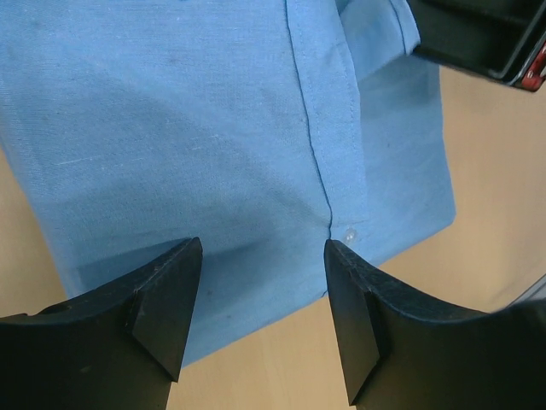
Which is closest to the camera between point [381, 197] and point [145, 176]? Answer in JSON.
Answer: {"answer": "point [145, 176]"}
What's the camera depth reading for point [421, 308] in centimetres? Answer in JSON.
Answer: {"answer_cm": 7.2}
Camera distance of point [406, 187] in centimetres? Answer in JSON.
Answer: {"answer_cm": 24.7}
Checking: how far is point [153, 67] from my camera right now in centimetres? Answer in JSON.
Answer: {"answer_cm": 14.1}
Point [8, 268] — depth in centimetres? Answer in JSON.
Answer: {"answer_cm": 14.1}
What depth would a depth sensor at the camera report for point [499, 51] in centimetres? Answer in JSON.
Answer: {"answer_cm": 14.9}
